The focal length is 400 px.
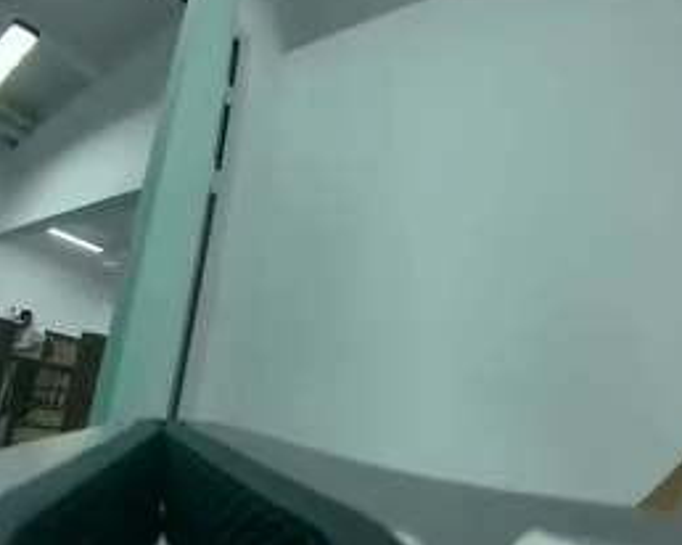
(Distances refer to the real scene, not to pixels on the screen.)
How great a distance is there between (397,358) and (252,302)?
0.404m

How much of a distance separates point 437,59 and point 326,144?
0.429m

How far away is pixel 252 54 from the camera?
1.217 meters

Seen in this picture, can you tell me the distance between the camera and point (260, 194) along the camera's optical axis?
1170mm

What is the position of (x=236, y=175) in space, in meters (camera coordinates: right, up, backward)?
(-0.278, 0.270, -1.073)

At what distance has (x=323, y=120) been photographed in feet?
4.140

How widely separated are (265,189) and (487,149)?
62.4 centimetres

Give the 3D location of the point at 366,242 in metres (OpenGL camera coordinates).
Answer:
(0.066, 0.078, -1.092)

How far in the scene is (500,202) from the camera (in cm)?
100.1

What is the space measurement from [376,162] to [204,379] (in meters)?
0.745

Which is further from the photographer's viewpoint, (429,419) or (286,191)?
(286,191)

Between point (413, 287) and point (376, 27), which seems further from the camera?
point (376, 27)

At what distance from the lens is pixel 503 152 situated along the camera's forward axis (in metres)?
1.032

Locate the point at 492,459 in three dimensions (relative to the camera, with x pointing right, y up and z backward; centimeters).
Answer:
(32.8, -37.4, -84.6)

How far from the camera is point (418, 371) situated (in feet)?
3.117

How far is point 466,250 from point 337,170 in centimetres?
43.1

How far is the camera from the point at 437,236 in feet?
3.395

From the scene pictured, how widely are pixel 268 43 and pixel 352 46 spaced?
0.305m

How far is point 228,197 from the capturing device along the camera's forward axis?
3.388 ft

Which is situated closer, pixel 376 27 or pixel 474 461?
pixel 474 461

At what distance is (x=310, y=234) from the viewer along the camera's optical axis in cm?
115.1
